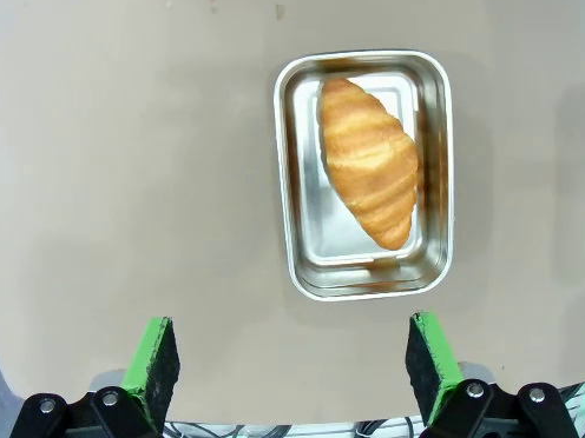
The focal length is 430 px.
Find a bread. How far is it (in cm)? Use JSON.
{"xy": [368, 152], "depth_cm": 30.6}
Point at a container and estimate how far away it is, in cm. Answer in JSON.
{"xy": [337, 264], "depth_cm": 37.7}
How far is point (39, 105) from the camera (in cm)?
35.6
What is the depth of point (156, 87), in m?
0.35
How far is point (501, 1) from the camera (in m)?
0.31
